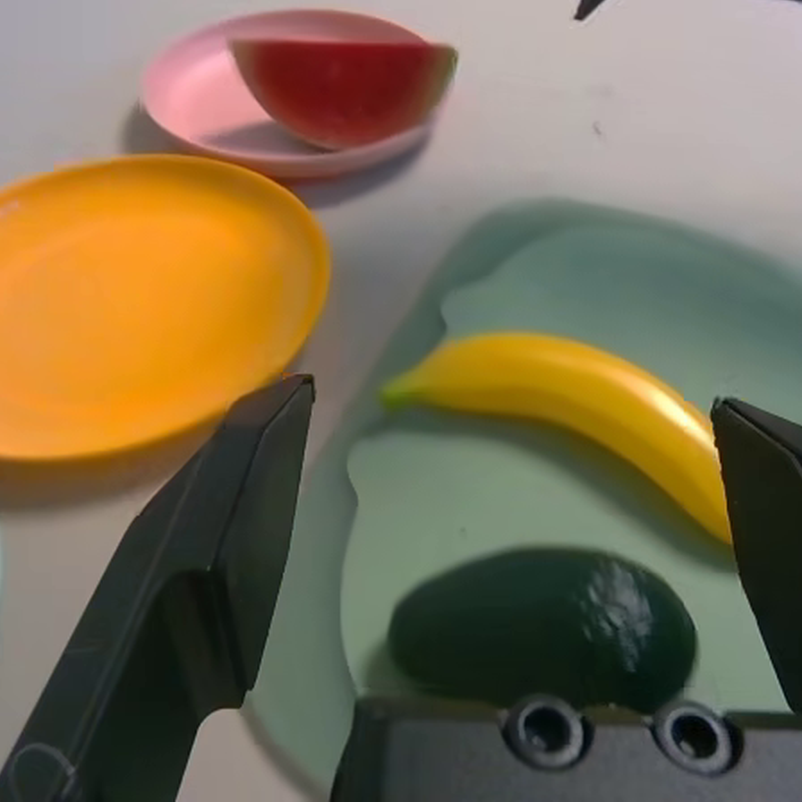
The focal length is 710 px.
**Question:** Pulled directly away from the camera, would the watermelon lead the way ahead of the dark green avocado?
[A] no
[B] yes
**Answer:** B

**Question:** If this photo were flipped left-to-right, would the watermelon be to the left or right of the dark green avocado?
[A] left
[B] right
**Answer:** B

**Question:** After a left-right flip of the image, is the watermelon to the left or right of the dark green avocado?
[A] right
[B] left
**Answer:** A

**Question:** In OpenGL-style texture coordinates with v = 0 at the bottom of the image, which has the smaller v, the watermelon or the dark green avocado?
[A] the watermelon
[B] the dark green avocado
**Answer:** B

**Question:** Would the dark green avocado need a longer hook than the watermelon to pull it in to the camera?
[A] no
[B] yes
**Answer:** A

